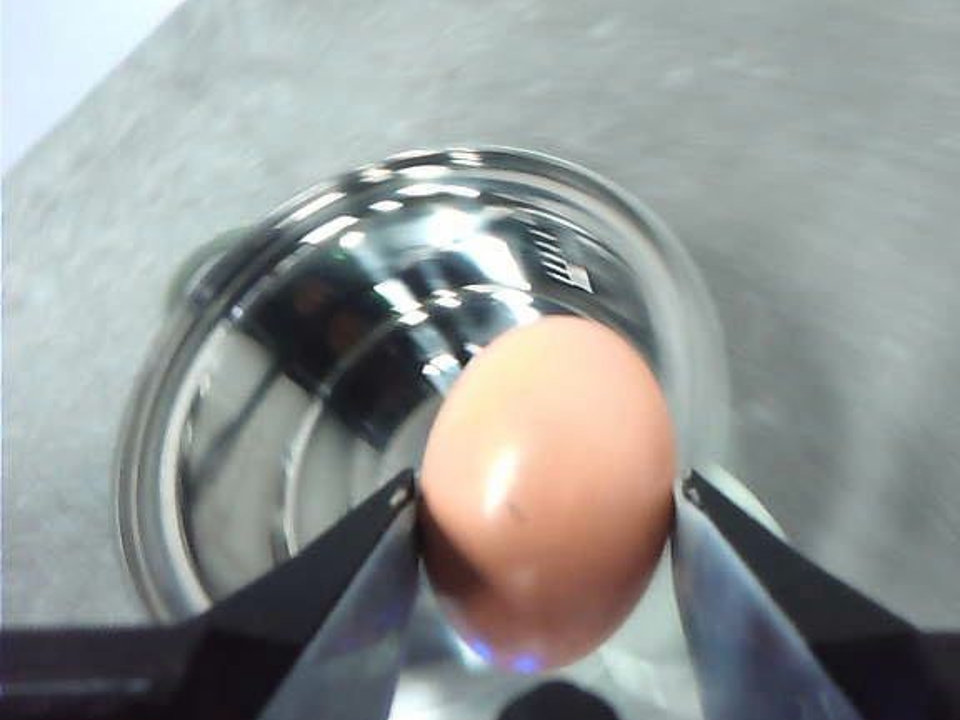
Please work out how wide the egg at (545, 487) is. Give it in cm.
~4.0 centimeters
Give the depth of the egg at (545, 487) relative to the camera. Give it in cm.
~10.6 centimeters
